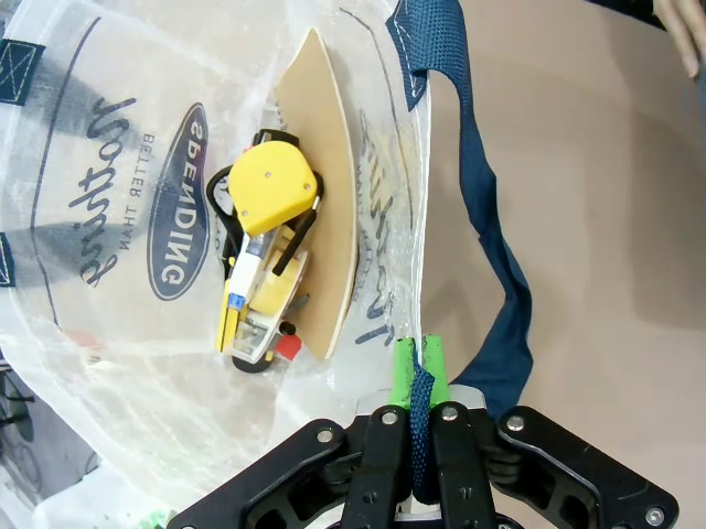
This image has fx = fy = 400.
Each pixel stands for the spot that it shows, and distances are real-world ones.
point (495, 65) ↔ point (569, 300) distance = 22.0cm
point (664, 218) depth value = 26.3cm
distance from point (515, 248) to point (617, 420) = 17.4cm
point (515, 248) depth = 31.0cm
point (495, 65) observed depth = 31.9cm
